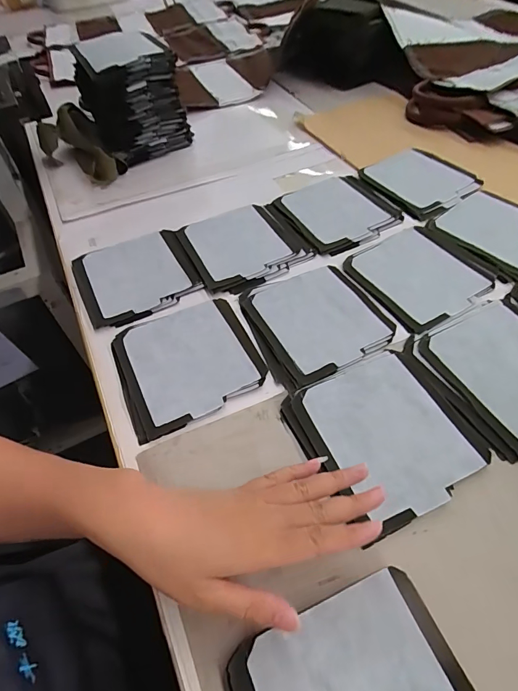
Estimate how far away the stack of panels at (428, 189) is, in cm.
58.7
